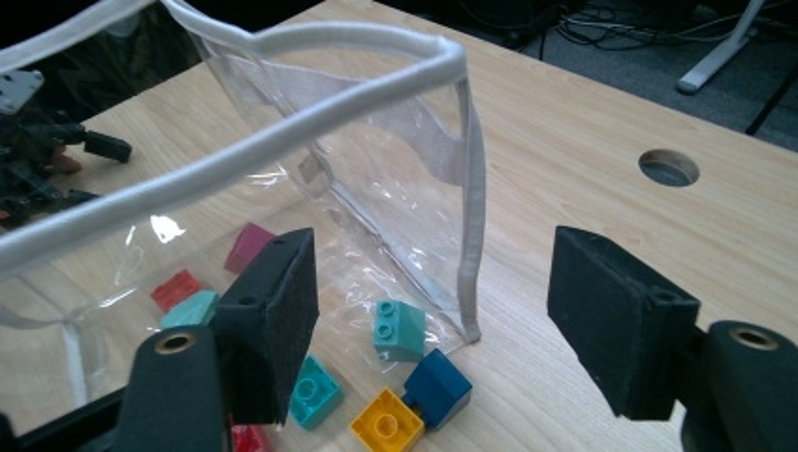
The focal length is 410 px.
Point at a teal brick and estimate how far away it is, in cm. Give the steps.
Position in the image: (399, 330)
Edges: (399, 302), (399, 360)
Span in pixels = 360 − 302 = 58 px
Actual span ≈ 3.9 cm
Depth = focal length × actual span ÷ span in pixels = 410 × 3.9 ÷ 58 = 27.6 cm
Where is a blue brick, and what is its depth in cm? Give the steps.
Position in the image: (437, 387)
Edges: (415, 369), (455, 412)
Span in pixels = √((455 − 415)² + (412 − 369)²) = 59 px
Actual span ≈ 3.3 cm
Depth = focal length × actual span ÷ span in pixels = 410 × 3.3 ÷ 59 = 22.9 cm
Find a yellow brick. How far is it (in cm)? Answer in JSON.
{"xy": [386, 424], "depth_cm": 24.0}
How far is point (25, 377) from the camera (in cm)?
29.5
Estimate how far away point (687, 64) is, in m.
1.481
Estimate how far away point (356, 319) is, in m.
0.301
